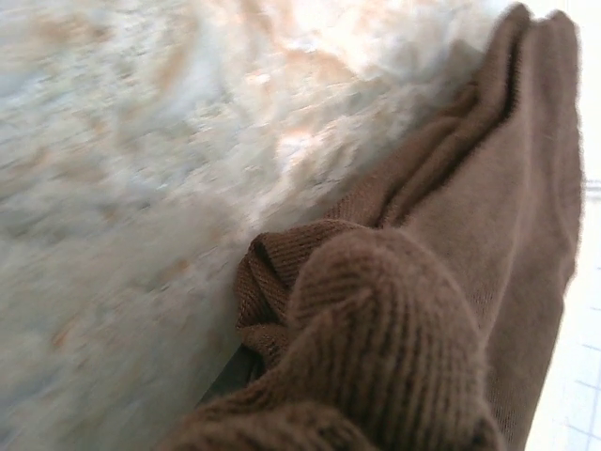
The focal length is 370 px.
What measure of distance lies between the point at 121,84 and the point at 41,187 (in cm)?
2.6

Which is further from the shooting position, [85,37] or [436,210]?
[436,210]

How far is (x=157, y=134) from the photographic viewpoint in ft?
0.26

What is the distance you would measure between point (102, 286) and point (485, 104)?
0.522ft

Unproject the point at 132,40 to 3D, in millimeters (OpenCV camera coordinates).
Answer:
(-34, -39, 75)

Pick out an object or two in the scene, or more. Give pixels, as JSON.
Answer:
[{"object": "ribbed cloth", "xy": [451, 282]}]

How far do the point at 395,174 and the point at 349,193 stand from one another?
0.02 m

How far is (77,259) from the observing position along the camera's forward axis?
0.07 meters

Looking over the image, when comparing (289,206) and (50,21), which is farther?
(289,206)

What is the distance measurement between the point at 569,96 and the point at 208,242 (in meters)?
0.22

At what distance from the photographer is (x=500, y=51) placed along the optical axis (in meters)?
0.17

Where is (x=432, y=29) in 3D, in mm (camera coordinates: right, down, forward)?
(57, -86, 157)

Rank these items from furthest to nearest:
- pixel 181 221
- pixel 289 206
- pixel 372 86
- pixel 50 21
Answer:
pixel 372 86 → pixel 289 206 → pixel 181 221 → pixel 50 21

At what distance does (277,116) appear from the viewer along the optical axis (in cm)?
10.3

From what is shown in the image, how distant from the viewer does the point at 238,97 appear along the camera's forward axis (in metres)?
0.09

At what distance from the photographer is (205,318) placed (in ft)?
0.31

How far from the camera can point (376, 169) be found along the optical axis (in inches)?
5.22

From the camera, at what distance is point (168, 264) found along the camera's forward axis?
0.09m
